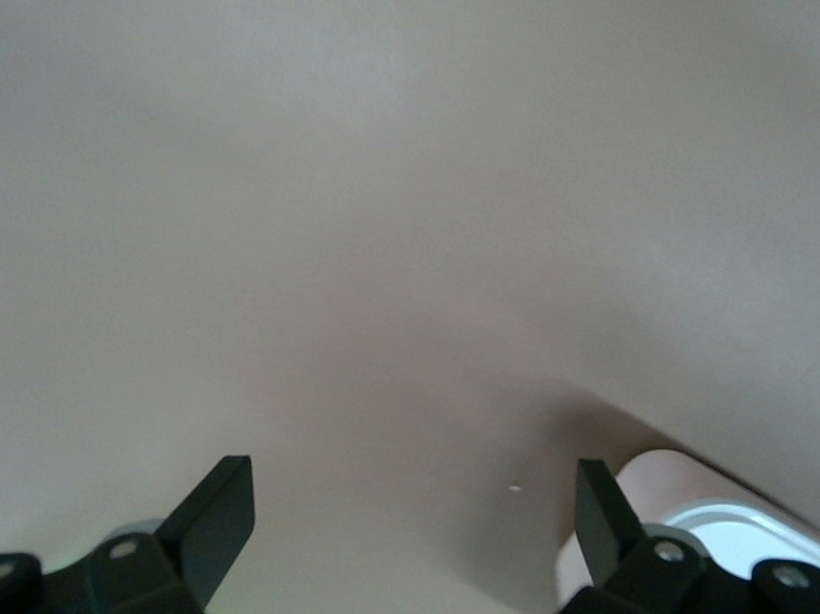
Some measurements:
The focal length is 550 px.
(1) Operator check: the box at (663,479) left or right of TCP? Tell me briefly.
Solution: Hmm, right.
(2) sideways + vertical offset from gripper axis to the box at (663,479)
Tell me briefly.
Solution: Move the gripper 198 millimetres right and 141 millimetres down.
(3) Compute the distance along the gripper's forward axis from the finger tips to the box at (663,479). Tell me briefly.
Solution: I'd say 305 millimetres.
